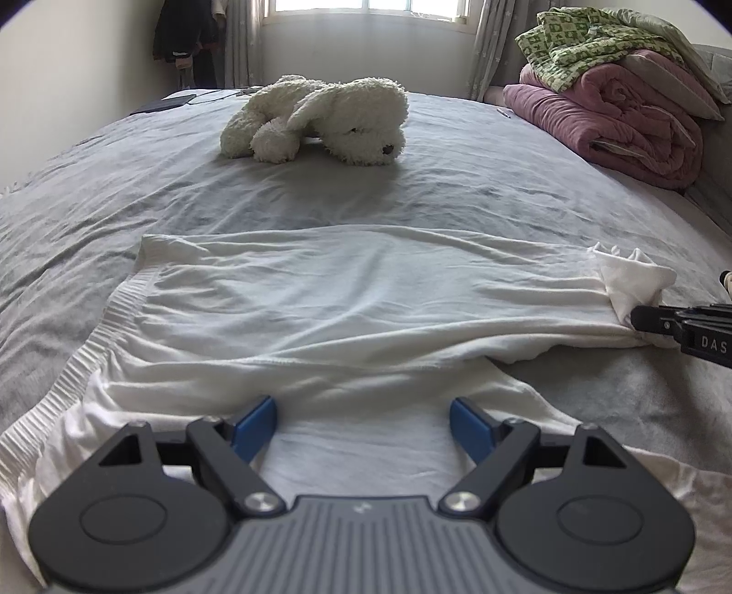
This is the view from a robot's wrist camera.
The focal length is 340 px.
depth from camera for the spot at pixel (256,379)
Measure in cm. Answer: 15.2 centimetres
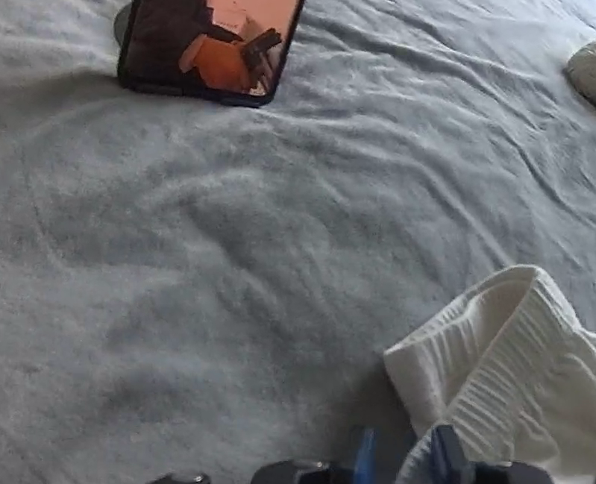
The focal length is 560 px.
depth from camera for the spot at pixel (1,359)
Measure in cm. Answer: 12.9 centimetres
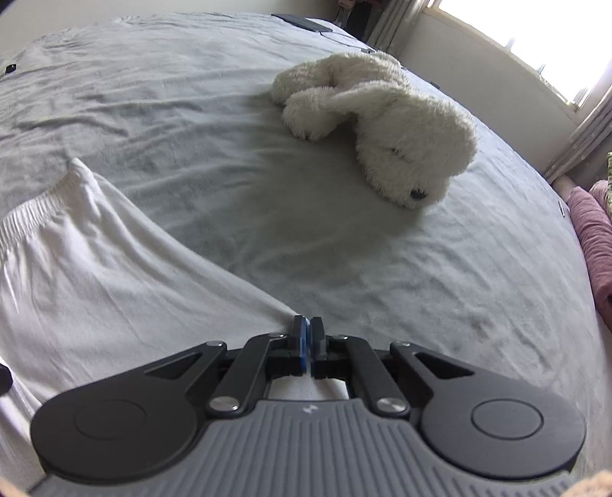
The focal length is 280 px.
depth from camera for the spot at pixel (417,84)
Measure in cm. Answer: 82.3 centimetres
